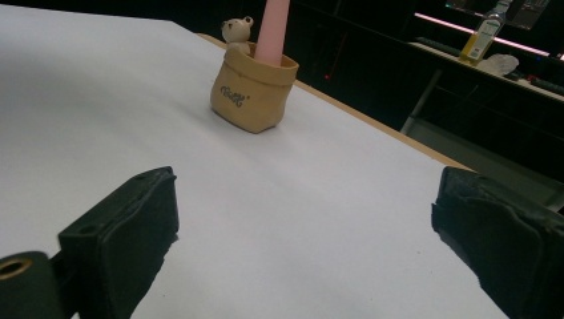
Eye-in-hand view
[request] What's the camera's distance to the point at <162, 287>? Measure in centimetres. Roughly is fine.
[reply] 15cm.
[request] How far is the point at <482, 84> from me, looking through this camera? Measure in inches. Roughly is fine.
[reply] 38in.
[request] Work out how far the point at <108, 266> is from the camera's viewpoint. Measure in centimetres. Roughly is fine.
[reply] 6cm.
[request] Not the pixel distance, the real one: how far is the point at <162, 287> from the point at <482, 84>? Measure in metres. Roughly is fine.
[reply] 1.15m.
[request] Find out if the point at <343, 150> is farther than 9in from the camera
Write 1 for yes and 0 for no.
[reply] 1
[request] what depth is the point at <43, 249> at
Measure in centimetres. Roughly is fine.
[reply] 15cm.
